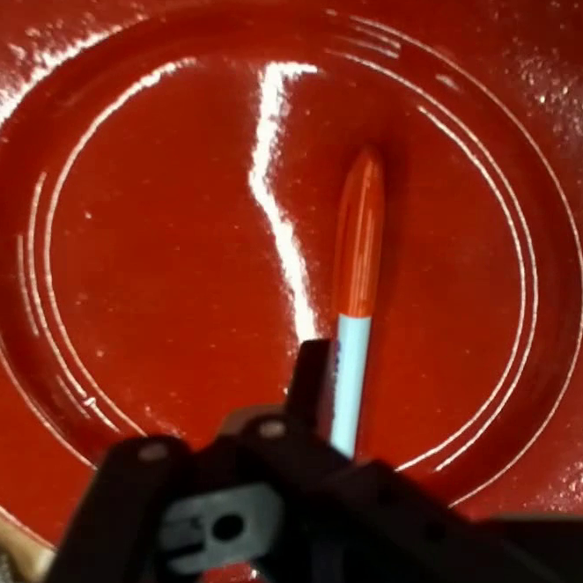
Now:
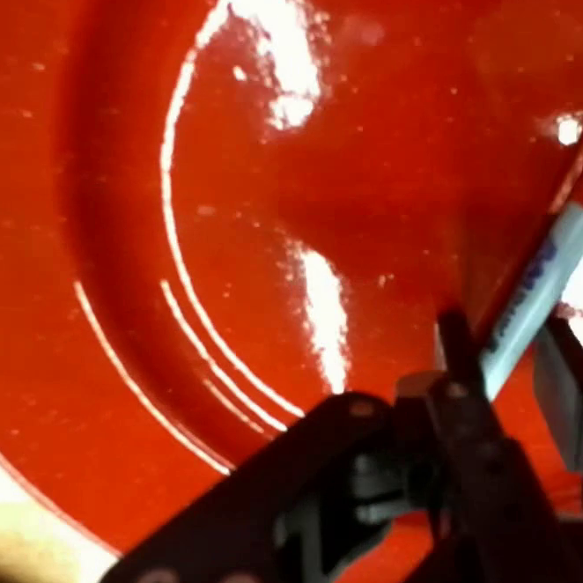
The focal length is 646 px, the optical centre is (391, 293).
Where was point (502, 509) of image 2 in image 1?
on the gripper
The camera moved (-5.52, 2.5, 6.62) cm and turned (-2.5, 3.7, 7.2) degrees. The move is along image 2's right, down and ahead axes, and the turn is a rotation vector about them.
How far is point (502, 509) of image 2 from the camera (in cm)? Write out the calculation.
In image 1: it moves with the camera, so can't triangulate
Depth by eye ≈ 8.7 cm
